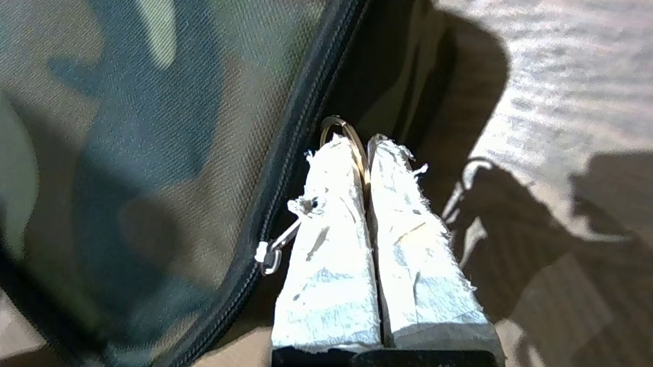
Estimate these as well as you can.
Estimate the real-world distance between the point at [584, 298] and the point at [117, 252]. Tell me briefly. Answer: The straight-line distance between the point at [584, 298] and the point at [117, 252] is 25.4 centimetres.
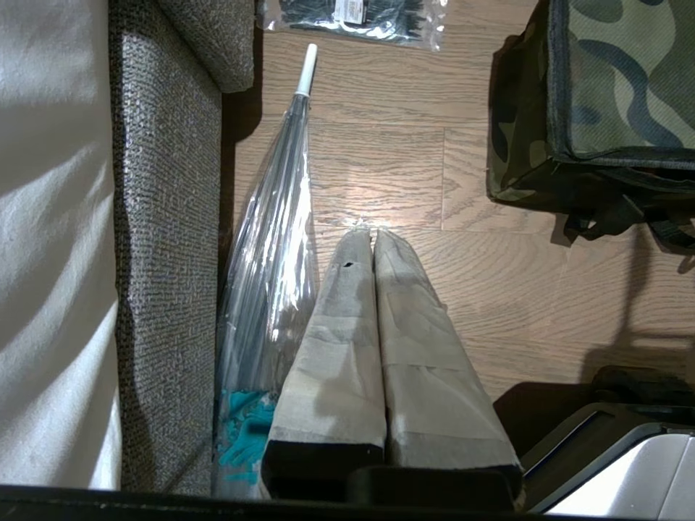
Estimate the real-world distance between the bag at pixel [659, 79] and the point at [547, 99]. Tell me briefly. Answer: The straight-line distance between the bag at pixel [659, 79] and the point at [547, 99] is 9.1 centimetres.
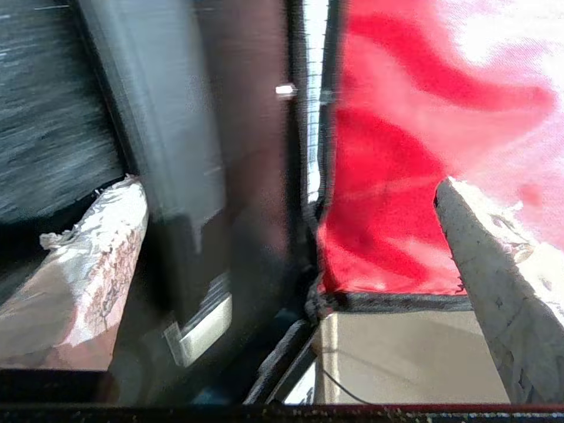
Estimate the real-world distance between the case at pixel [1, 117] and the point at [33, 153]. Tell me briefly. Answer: The straight-line distance between the case at pixel [1, 117] and the point at [33, 153] is 1.2 centimetres.
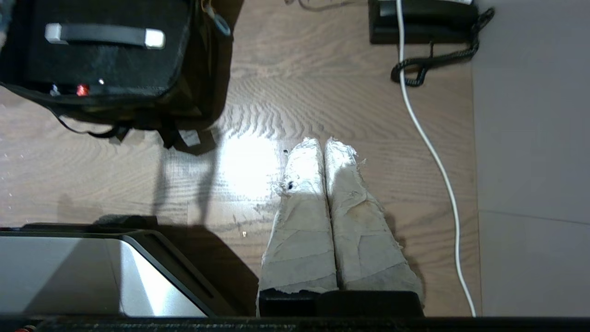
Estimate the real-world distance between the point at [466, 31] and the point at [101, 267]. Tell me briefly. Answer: The straight-line distance between the point at [466, 31] and the point at [101, 267] is 74.2 centimetres.
